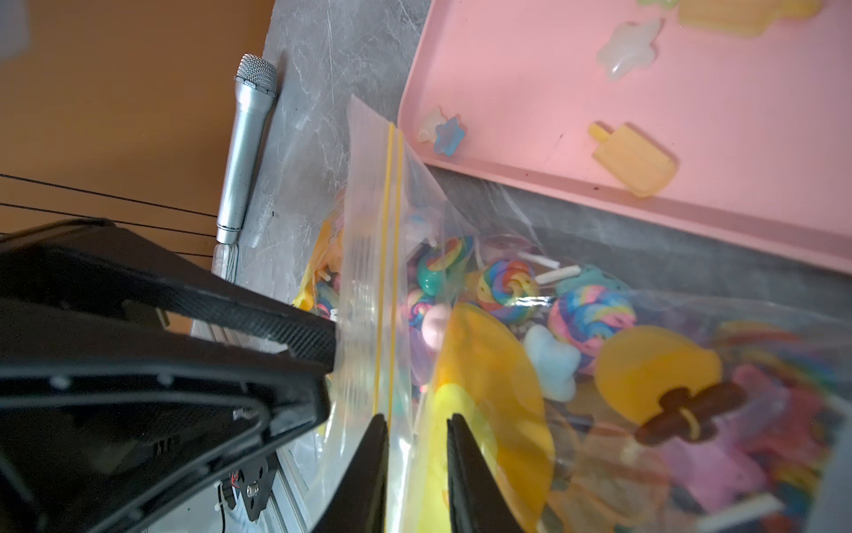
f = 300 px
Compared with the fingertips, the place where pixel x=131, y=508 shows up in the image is lower.
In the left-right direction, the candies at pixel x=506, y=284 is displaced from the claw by 0.036 metres right.
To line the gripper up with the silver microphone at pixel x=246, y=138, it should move 0.225 metres left and 0.046 metres up.
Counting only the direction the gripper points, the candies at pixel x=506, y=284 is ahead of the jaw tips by 0.042 metres.
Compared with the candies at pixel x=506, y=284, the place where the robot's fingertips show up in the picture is lower.
